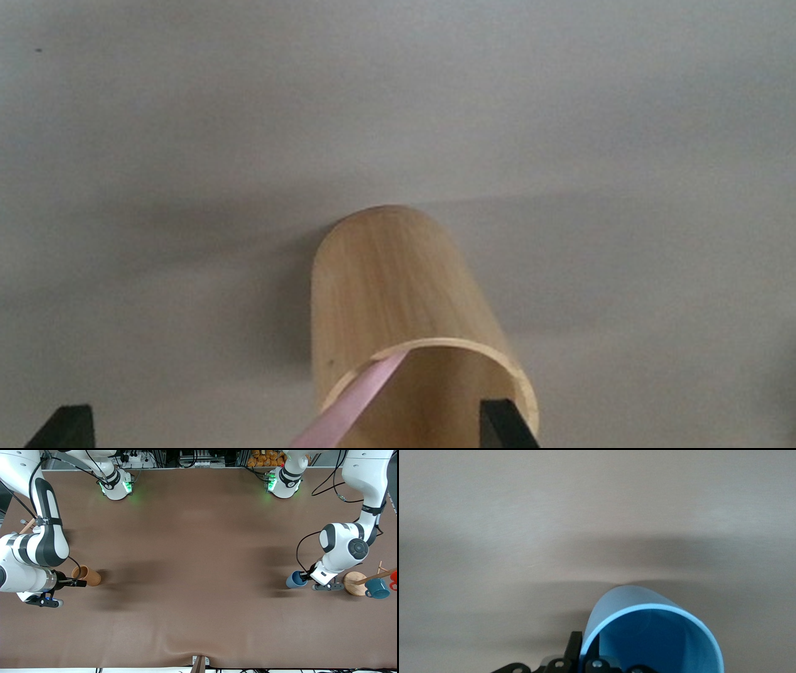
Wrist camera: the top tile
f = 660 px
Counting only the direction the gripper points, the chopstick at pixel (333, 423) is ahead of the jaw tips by 3 cm.
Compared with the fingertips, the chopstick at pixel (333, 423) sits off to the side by 1 cm to the right.
